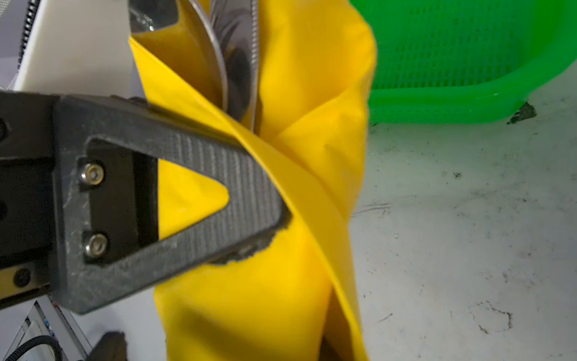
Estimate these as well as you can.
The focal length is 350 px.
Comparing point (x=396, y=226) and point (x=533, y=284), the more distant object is point (x=396, y=226).
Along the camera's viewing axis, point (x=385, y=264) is 35.8 cm out.
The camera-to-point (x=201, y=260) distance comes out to 9.2 cm.
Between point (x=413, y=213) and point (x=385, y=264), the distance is 5.1 cm.
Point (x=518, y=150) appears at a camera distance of 34.7 cm.
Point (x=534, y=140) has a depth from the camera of 34.5 cm.
